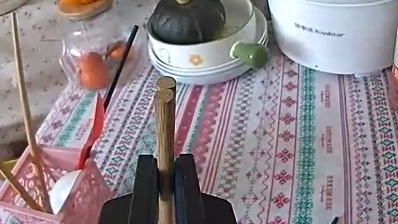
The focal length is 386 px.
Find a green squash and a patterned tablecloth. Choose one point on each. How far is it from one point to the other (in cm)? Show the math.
Green squash: pixel (197, 28), depth ≈ 49.2 cm
Patterned tablecloth: pixel (291, 159), depth ≈ 39.0 cm
Offset in the image plane ≈ 17.6 cm
Depth offset = 49.2 - 39.0 = 10.2 cm
Straight-line distance = sqrt(offset in the image plane^2 + depth offset^2) = sqrt(17.6^2 + 10.2^2) = 20.3 cm
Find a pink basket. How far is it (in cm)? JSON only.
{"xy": [66, 191], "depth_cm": 25.2}
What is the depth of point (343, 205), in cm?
32.9
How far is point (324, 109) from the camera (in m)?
0.435
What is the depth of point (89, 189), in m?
0.323
